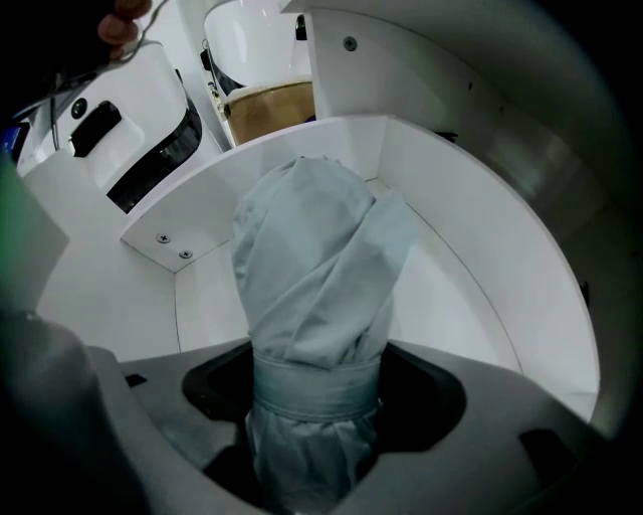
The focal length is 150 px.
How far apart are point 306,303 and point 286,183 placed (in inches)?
2.53

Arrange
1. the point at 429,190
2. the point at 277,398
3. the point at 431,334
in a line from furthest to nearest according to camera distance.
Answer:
1. the point at 429,190
2. the point at 431,334
3. the point at 277,398

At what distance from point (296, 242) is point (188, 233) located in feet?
0.421

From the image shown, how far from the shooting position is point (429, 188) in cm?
11.5

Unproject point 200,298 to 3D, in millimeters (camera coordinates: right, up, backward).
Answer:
(-122, -38, -128)

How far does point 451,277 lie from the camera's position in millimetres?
111

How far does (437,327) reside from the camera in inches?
3.82

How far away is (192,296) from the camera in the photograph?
0.425ft

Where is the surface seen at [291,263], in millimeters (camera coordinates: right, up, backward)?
(-14, -1, -73)

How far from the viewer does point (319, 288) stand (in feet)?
0.229

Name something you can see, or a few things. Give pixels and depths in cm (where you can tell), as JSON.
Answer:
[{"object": "open white drawer", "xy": [472, 252]}, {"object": "folded pale grey-blue umbrella", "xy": [312, 293], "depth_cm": 6.9}]

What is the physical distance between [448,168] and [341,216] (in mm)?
106

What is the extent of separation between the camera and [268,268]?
75mm

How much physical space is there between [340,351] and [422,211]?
0.151 metres

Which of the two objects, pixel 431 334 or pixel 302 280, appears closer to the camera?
pixel 302 280

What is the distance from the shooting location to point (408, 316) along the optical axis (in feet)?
0.343

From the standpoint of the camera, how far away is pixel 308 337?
6.5cm

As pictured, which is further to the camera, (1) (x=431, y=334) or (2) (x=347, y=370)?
(1) (x=431, y=334)
